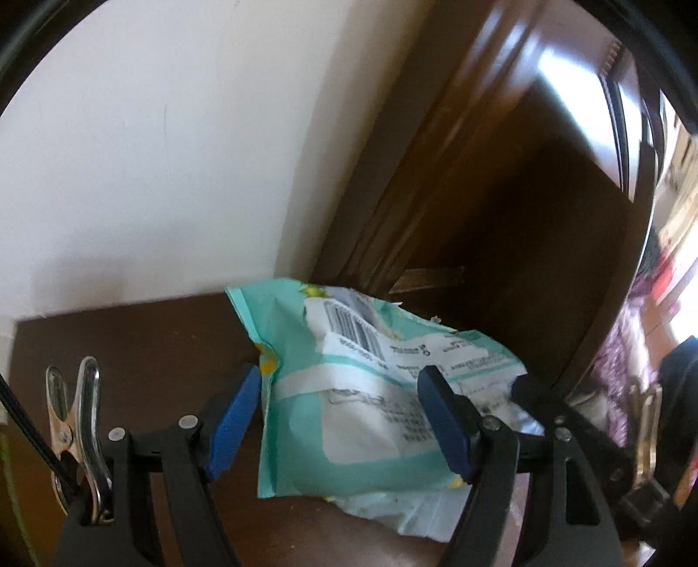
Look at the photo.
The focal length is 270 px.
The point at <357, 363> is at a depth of 4.2 in.
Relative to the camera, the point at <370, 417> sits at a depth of 3.7 in.
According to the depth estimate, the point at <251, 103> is 3.7 in from the camera.
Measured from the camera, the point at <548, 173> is 6.4 in away.
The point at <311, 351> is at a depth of 4.1 in.
